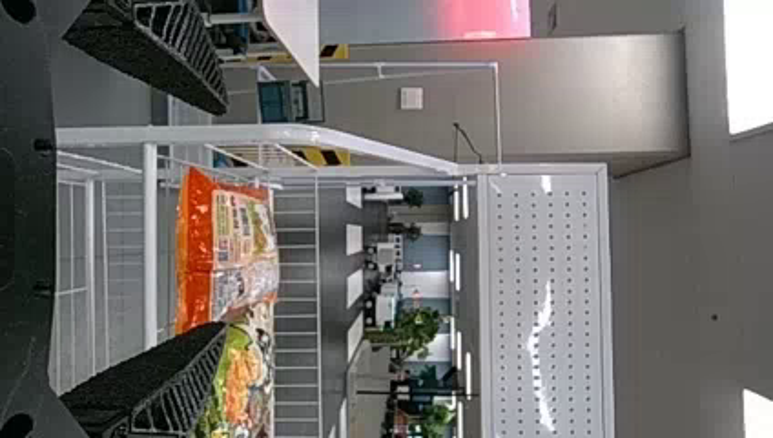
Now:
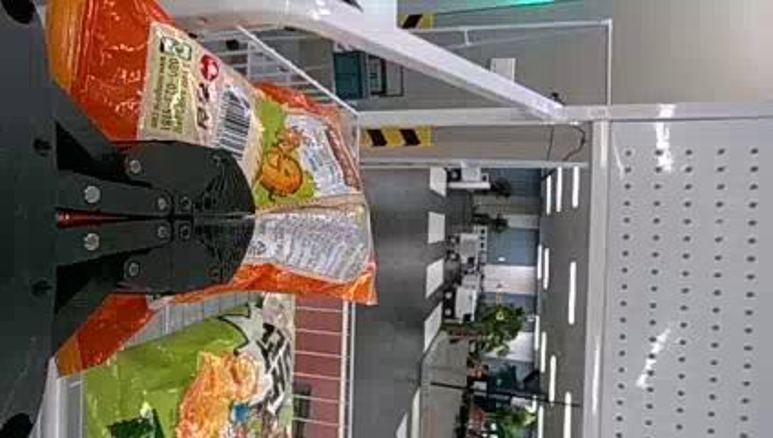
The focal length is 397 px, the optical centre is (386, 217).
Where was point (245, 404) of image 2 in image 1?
[254, 385]
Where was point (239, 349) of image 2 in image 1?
[248, 346]
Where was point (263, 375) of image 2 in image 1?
[262, 365]
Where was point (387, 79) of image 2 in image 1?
[308, 105]
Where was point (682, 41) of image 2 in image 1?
[551, 80]
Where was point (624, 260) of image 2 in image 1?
[500, 269]
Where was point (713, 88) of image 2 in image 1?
[575, 119]
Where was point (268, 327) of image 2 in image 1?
[260, 331]
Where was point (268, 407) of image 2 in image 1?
[265, 389]
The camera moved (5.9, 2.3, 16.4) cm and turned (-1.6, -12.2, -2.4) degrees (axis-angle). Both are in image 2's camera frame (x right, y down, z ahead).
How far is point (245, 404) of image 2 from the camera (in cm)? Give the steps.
In image 1: (254, 385)
Lens distortion: small
Corrected for the turn = (254, 385) rotated by (1.6, 12.2, 2.4) degrees = (338, 361)
Disparity in x = 338 − 245 = 93 px
Pixels from centre = 338 − 386 = -48 px
Depth = (focal length × move right − pixels from centre × move ahead) ÷ disparity = (397 × 5.9 − (-48) × 16.4) ÷ 93 = (2342.3 − (-787.2)) ÷ 93 = 3129.5 ÷ 93 = 33.7 cm
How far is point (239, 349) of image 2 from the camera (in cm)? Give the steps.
In image 1: (248, 346)
Lens distortion: small
Corrected for the turn = (248, 346) rotated by (1.6, 12.2, 2.4) degrees = (334, 324)
Disparity in x = 334 − 239 = 95 px
Pixels from centre = 334 − 386 = -52 px
Depth = (focal length × move right − pixels from centre × move ahead) ÷ disparity = (397 × 5.9 − (-52) × 16.4) ÷ 95 = (2342.3 − (-852.8)) ÷ 95 = 3195.1 ÷ 95 = 33.6 cm
